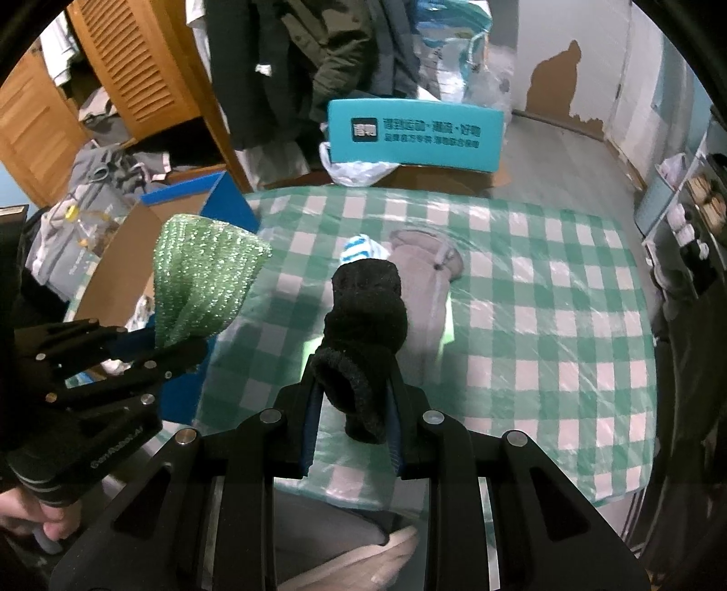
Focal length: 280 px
Can you tell how far the spot at (302, 178) is from the camera? No need to be exact. Tell me briefly.
I'd estimate 877 mm.

Can you tell how far the spot at (262, 111) is from the camera? No need to be exact. Tell me briefly.
I'd estimate 537 mm.

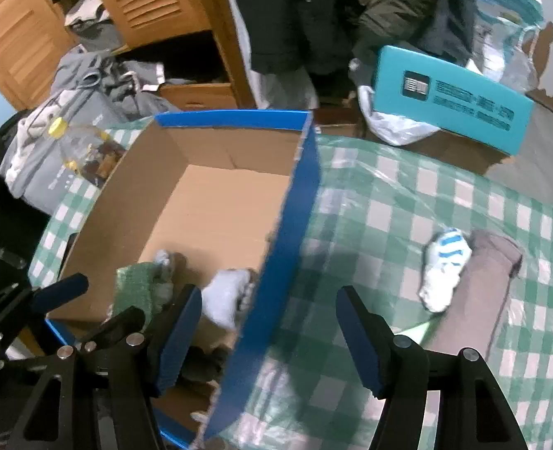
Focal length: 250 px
Can you tell how far the spot at (332, 128) is from the camera? No need to be exact. Tell me briefly.
I'd estimate 654 mm.

Can you tell how far the spot at (237, 175) is from the camera? No need to be exact. Tell me briefly.
I'd estimate 359 mm.

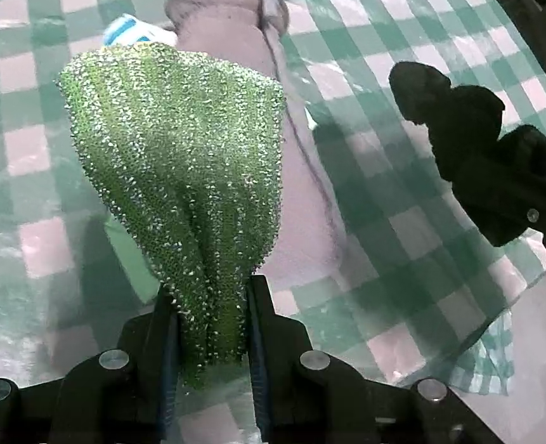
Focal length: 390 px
Can you tell how far the spot at (225, 281) is from the camera? No need to be exact. Tell me briefly.
I'd estimate 107 mm.

Can you tell how far the spot at (33, 363) is from the camera? No need to be exact. Tell me briefly.
I'd estimate 184 mm.

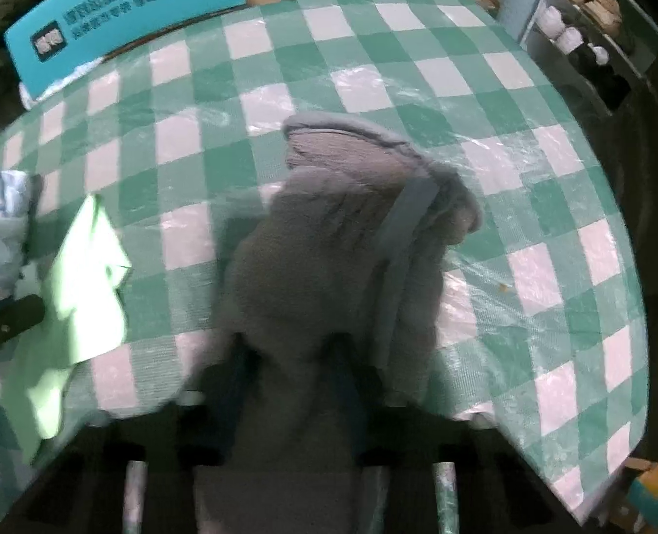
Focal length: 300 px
Can you tell how far the spot at (436, 355) is from the camera? No need to be exact. Tell me briefly.
I'd estimate 133 mm.

Can you tell how far the spot at (304, 311) is from the camera? No need to be exact. Tell me briefly.
I'd estimate 123 mm.

